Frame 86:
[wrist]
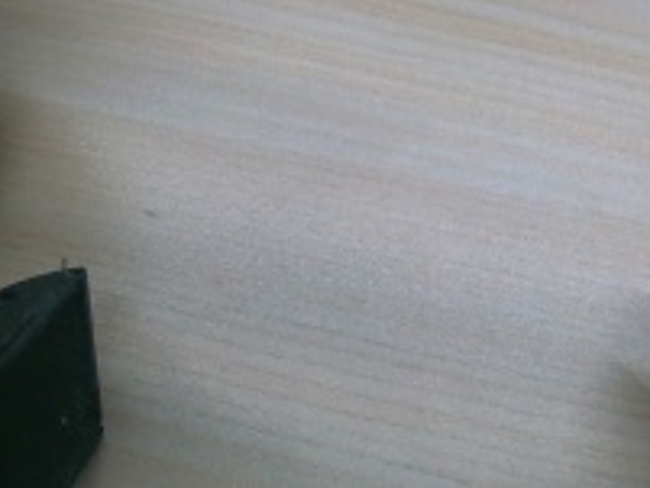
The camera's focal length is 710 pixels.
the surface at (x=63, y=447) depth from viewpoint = 7.8 centimetres
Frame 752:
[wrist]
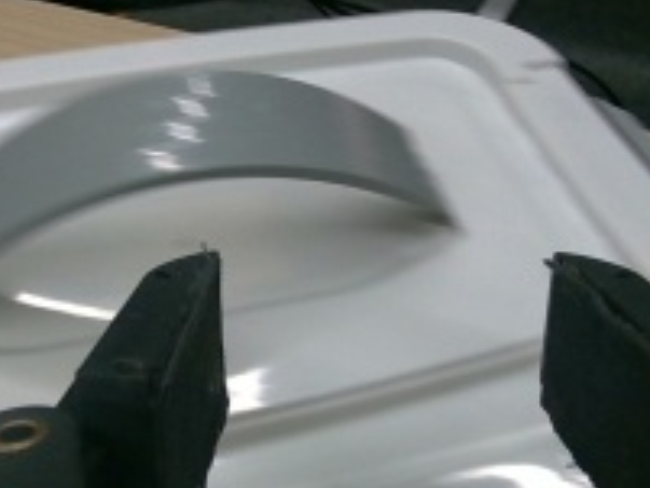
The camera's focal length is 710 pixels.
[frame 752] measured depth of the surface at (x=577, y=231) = 18.6 centimetres
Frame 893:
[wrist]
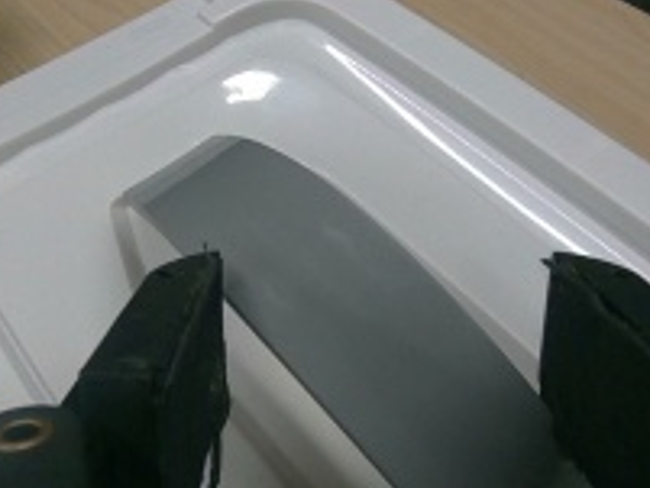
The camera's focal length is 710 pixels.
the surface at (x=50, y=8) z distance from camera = 41.9 centimetres
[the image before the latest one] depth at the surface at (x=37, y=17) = 49.0 centimetres
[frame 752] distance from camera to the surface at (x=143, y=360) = 7.2 centimetres
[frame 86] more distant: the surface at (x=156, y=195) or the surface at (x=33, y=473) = the surface at (x=156, y=195)
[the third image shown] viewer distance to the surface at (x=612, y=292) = 8.8 centimetres
